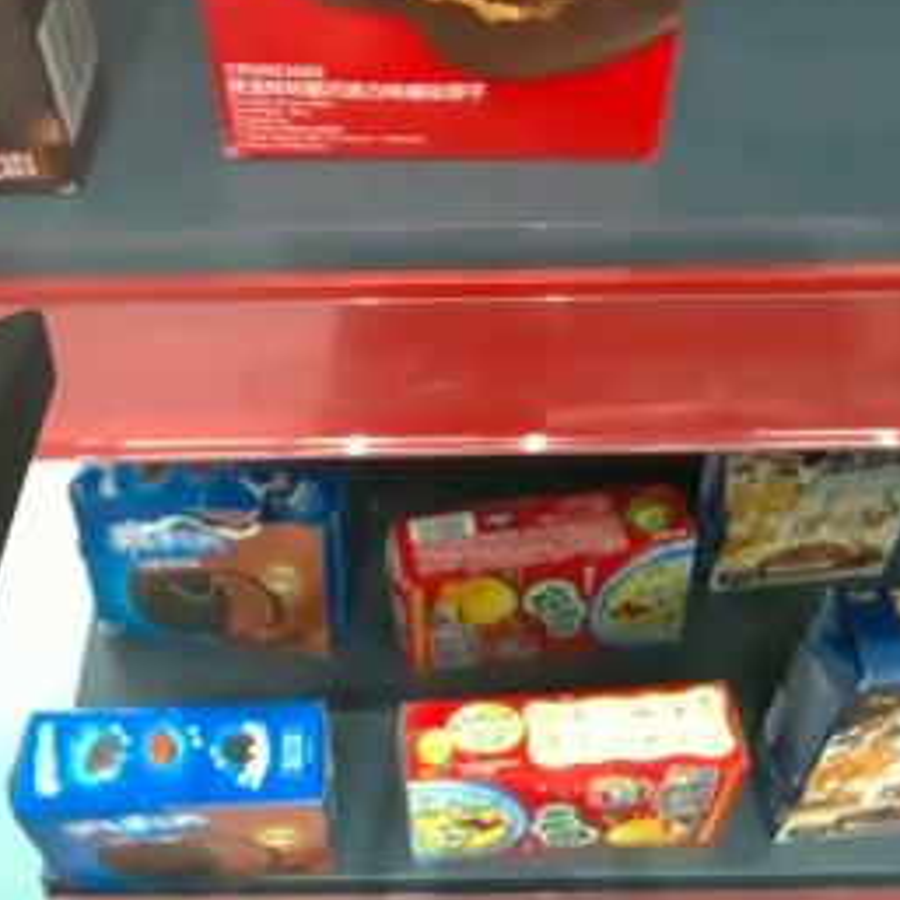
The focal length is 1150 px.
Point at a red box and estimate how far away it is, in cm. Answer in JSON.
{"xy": [558, 768], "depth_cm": 48.0}
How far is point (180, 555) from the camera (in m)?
0.574
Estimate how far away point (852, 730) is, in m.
0.452
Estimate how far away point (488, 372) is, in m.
0.234
